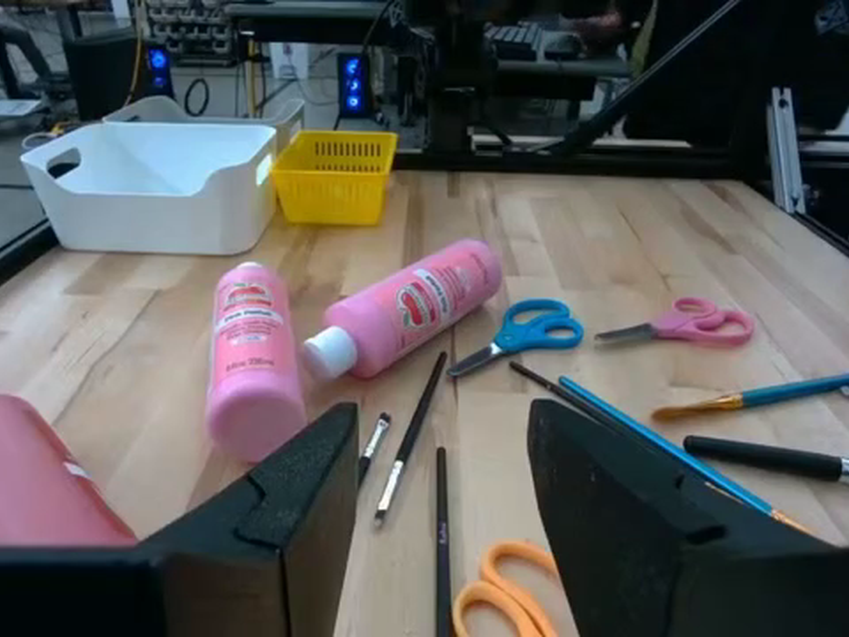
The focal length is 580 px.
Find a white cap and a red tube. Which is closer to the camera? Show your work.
White cap: at (328, 347), depth ~ 32.7 cm
Red tube: at (13, 487), depth ~ 21.5 cm
Comparison: 21.5 < 32.7
Answer: red tube
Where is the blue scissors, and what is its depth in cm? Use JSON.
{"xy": [524, 335], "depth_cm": 39.3}
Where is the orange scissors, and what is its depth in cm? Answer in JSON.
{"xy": [492, 590], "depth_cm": 23.4}
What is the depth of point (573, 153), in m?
0.720
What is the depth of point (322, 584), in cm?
7.6
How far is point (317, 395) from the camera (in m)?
0.347
